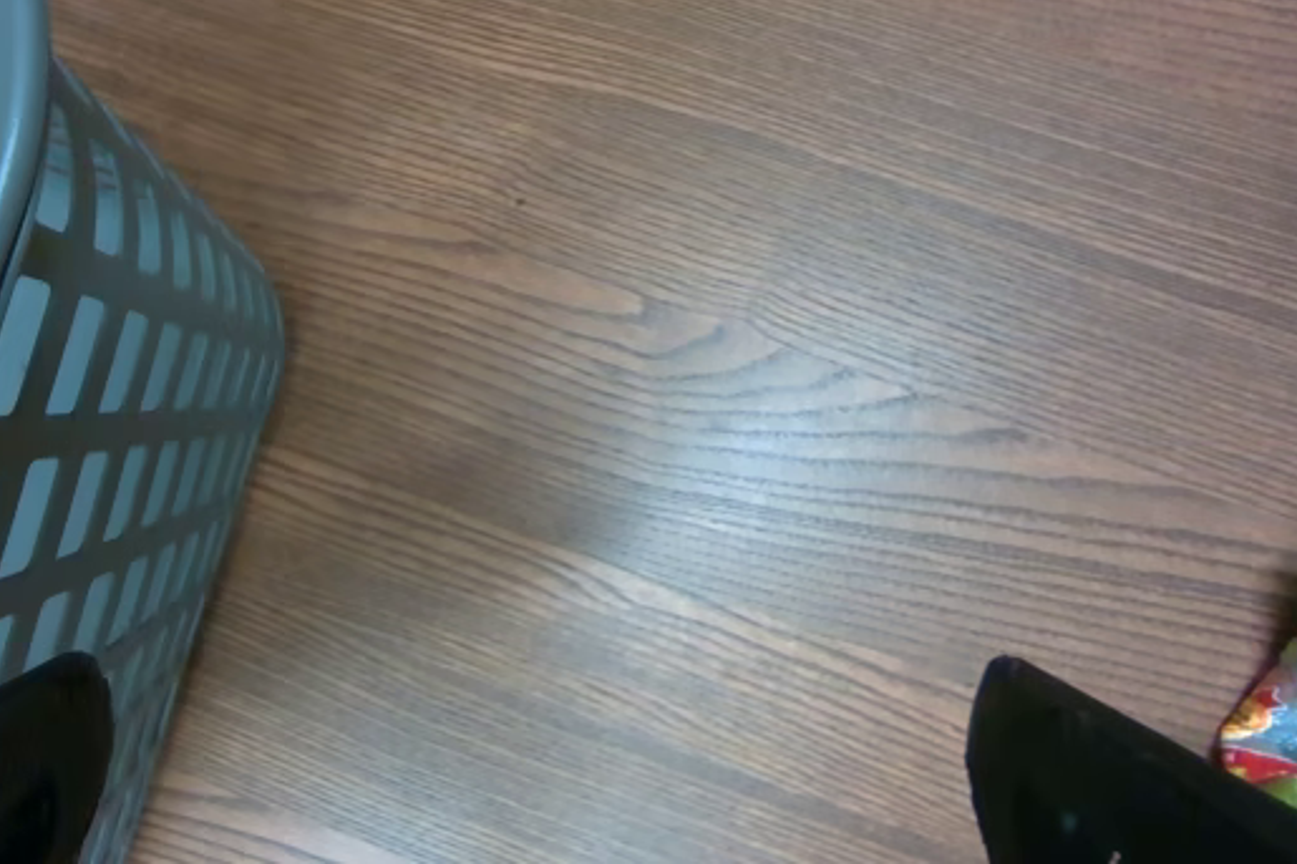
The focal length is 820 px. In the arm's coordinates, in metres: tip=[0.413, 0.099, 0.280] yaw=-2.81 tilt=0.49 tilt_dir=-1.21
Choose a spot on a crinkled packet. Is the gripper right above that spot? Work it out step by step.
Crinkled packet: at (1278, 726)
Spot straight below the gripper: (537, 508)
Offset right in the image ≈ 0.336 m
Offset up in the image ≈ -0.096 m
Image right, in the arm's axes = (cos(yaw), sin(yaw)) = (cos(-2.81), sin(-2.81)) = (-0.946, -0.326)
Image up, in the arm's axes = (-sin(yaw), cos(yaw)) = (0.326, -0.946)
Move = offset right × image right + offset up × image up = 0.336 × (-0.946, -0.326) + (-0.096) × (0.326, -0.946) = (-0.349, -0.019) m
Goal = tip + move = (0.413, 0.099) + (-0.349, -0.019) = (0.064, 0.080) m
Distance to move = √((-0.349)² + (-0.019)²) = 0.350 m
Lined up (within 0.02 m)? 0.350 ≥ 0.02, so no
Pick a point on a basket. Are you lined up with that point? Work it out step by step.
Basket: at (3, 311)
Spot straight below the gripper: (537, 508)
Offset right in the image ≈ -0.090 m
Offset up in the image ≈ 0.052 m
Image right, in the arm's axes = (cos(yaw), sin(yaw)) = (cos(-2.81), sin(-2.81)) = (-0.946, -0.326)
Image up, in the arm's axes = (-sin(yaw), cos(yaw)) = (0.326, -0.946)
Move = offset right × image right + offset up × image up = -0.090 × (-0.946, -0.326) + 0.052 × (0.326, -0.946) = (0.102, -0.020) m
Goal = tip + move = (0.413, 0.099) + (0.102, -0.020) = (0.515, 0.079) m
Distance to move = √(0.102² + (-0.020)²) = 0.104 m
Lined up (within 0.02 m)? 0.104 ≥ 0.02, so no
